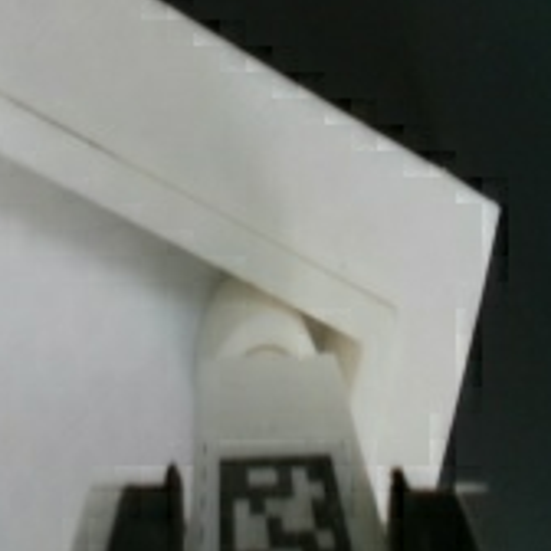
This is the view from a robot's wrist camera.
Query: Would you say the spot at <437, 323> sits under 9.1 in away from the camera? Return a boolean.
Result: True
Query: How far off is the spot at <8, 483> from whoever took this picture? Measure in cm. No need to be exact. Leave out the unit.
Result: 14
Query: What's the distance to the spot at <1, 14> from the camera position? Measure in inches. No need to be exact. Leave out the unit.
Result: 4
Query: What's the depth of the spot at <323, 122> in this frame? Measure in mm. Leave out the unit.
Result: 115
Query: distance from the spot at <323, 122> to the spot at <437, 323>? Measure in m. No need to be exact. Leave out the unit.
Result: 0.04
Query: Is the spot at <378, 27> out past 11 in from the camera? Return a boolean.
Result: False
